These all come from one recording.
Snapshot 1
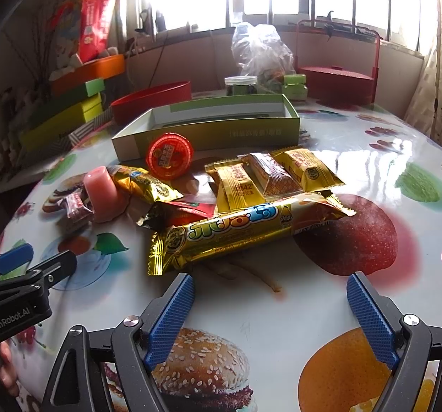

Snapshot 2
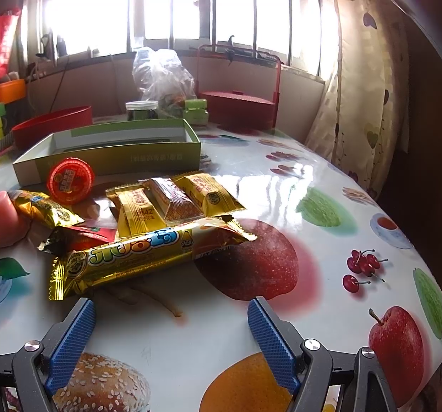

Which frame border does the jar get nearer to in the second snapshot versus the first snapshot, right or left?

left

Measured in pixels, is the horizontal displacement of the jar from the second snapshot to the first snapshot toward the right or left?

right

